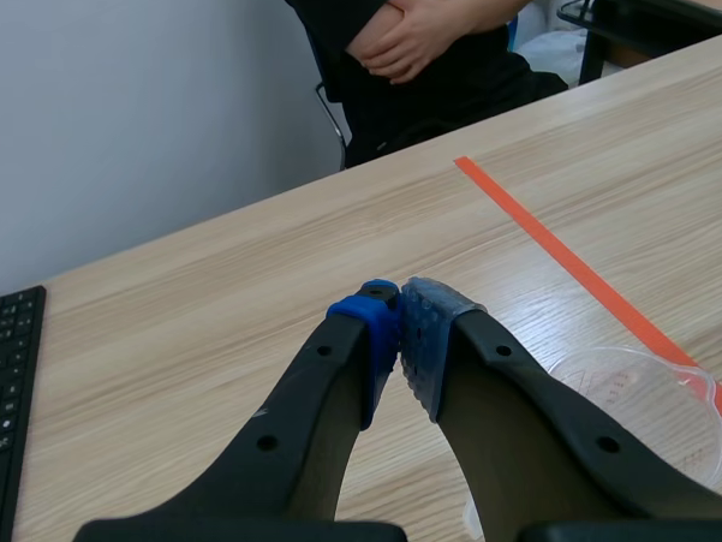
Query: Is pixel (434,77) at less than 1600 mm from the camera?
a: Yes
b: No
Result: a
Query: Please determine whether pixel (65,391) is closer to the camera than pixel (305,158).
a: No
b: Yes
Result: b
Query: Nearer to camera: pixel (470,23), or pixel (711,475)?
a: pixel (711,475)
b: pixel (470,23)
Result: a
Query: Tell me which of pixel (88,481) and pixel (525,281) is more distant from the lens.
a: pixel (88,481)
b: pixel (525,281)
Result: b
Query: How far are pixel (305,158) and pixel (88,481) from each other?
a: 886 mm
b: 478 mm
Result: a
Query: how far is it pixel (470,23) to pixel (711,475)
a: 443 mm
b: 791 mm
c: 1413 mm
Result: b
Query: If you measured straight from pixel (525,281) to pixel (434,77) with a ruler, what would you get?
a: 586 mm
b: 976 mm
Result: a
